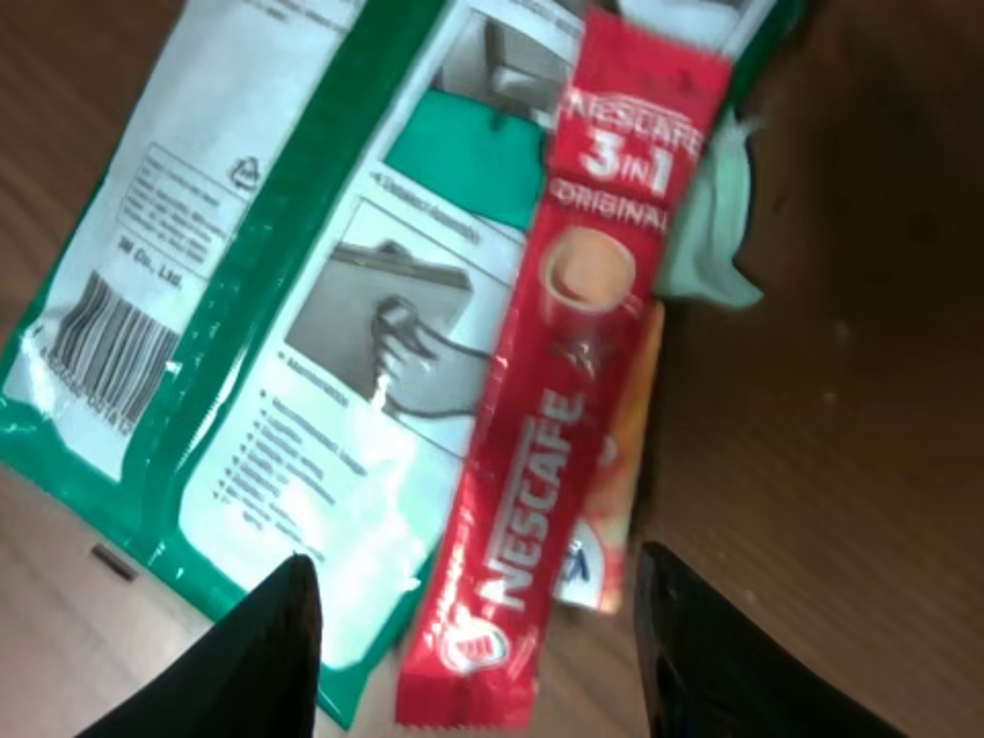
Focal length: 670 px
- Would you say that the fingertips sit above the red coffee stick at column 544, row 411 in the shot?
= no
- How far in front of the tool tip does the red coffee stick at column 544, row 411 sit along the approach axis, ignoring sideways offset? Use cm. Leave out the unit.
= 5
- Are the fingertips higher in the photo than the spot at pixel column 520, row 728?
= yes
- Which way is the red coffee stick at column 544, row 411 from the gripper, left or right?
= right
